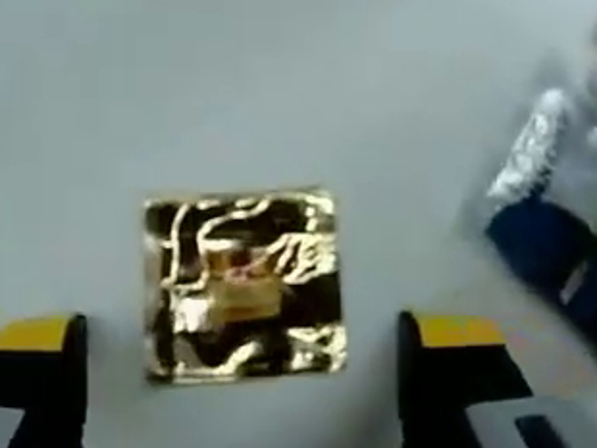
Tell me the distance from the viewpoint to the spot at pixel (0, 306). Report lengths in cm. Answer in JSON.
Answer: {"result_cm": 11.6}
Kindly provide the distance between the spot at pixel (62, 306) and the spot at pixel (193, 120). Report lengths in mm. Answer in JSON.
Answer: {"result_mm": 83}
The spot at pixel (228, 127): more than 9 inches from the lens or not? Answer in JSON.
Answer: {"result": false}
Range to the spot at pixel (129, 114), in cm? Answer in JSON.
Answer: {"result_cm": 14.1}
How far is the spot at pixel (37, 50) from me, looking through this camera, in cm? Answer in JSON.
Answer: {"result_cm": 14.1}
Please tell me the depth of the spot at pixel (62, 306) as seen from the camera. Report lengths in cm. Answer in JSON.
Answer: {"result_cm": 12.1}
